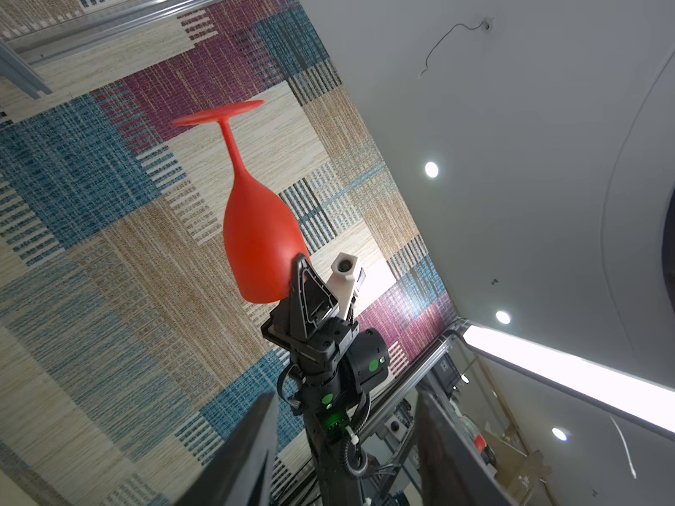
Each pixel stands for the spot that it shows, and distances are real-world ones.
the spot at pixel (628, 176) to the spot at pixel (309, 41) dist	60 in
range to the spot at pixel (617, 173)	51 in
the spot at pixel (108, 113) to the spot at pixel (617, 173) straight line	75 in
